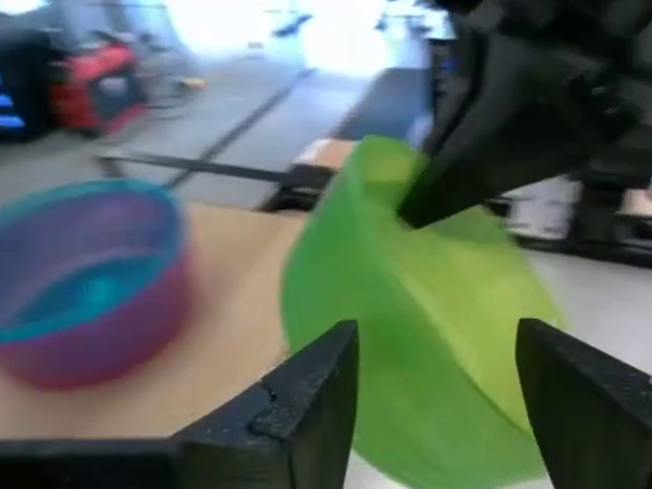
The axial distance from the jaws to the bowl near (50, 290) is 14.8 cm.
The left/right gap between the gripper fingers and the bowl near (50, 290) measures 20.0 cm left.
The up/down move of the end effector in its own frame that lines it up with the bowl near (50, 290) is 5.3 cm down.
